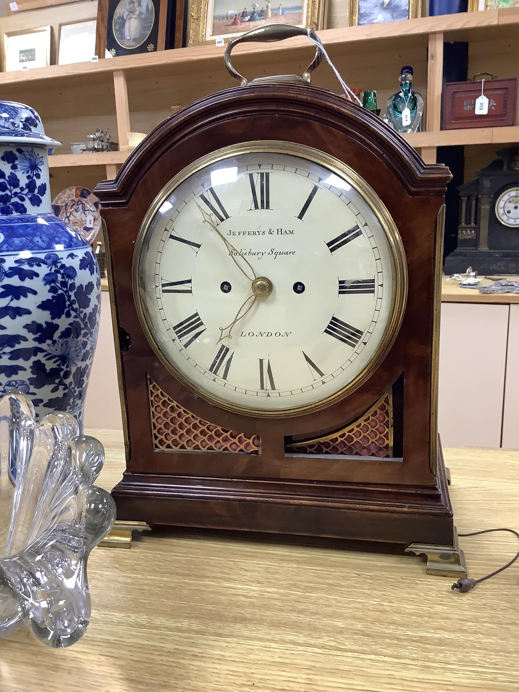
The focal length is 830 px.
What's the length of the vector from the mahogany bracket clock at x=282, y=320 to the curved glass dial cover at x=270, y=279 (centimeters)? Somewhere around 3 cm.
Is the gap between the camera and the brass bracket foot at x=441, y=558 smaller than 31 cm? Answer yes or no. no
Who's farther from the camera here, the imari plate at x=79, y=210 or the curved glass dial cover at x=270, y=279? Farther: the imari plate
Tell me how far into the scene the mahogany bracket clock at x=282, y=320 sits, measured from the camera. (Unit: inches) Maybe 25 in.
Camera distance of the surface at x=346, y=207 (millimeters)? 607 mm, roughly.
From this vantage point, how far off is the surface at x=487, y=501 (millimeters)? Its depth is about 712 mm.
